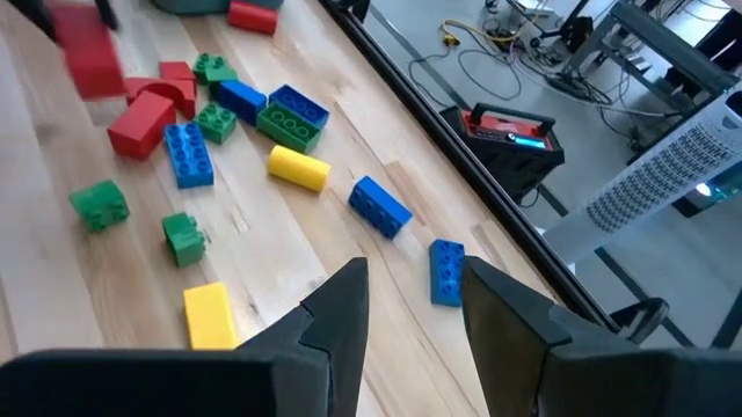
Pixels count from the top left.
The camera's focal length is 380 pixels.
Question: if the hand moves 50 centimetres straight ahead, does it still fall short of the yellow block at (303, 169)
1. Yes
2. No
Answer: 2

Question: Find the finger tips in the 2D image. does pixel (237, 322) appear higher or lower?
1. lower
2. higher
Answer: 1

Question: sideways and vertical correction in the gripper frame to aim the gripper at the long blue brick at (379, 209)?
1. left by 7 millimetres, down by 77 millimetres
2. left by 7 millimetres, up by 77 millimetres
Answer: 1

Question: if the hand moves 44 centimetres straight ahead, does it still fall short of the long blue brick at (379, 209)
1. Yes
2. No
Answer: 2

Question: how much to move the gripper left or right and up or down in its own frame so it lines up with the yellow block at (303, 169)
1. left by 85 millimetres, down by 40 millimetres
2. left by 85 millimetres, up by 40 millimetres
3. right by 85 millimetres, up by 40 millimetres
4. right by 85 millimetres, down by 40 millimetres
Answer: 1

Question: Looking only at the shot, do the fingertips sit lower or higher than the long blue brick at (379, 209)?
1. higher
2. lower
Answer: 2

